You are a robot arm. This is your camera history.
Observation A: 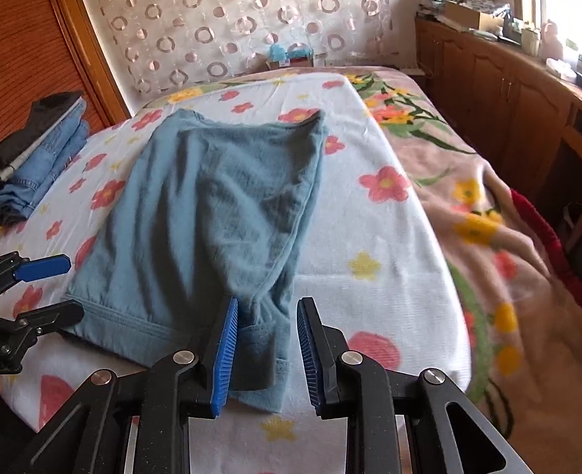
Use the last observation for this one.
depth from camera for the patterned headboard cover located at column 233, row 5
Roughly 142.2 centimetres
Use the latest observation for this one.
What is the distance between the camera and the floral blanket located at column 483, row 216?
Roughly 47.2 centimetres
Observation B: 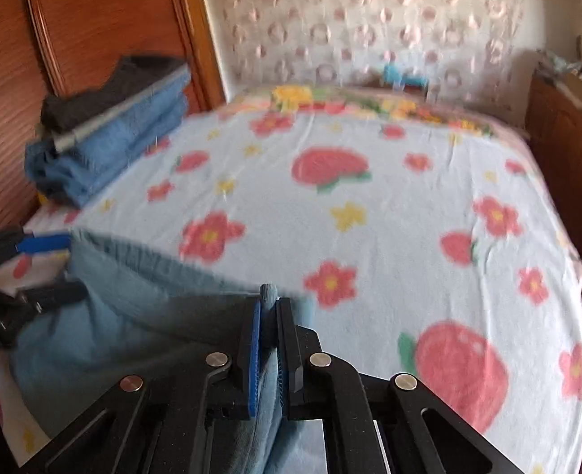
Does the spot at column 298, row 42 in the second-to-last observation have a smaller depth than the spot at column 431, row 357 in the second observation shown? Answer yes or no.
No
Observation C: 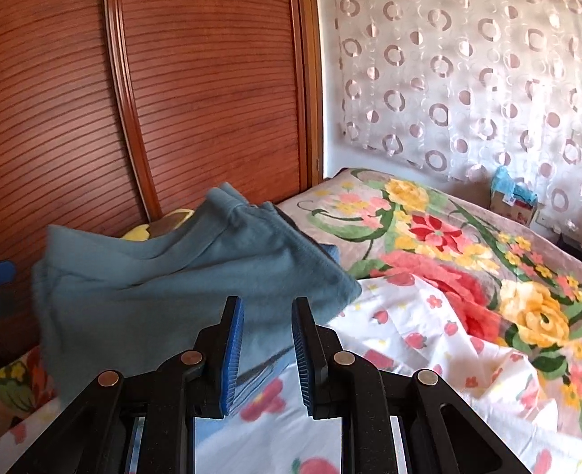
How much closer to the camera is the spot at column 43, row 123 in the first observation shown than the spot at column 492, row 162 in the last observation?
100.5 centimetres
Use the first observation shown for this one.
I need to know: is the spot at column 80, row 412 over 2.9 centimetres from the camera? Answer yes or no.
Yes
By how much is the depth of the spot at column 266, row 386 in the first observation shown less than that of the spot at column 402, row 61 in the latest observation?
127.0 centimetres
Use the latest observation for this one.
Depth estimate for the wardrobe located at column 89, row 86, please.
Roughly 46.8 centimetres
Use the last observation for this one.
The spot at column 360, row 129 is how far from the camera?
Roughly 184.0 centimetres
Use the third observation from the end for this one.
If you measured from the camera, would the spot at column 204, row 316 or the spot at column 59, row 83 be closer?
The spot at column 204, row 316
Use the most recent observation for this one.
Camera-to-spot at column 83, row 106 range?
Roughly 47.8 centimetres
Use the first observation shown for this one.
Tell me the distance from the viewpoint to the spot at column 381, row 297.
Roughly 15.1 centimetres
